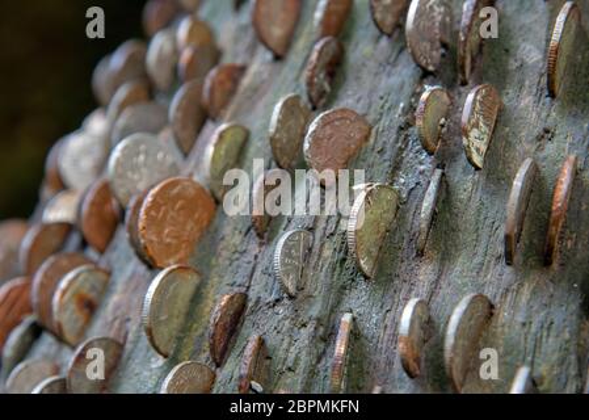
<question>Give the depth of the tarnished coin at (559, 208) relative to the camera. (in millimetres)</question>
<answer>303</answer>
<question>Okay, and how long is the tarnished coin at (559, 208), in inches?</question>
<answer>1.0</answer>
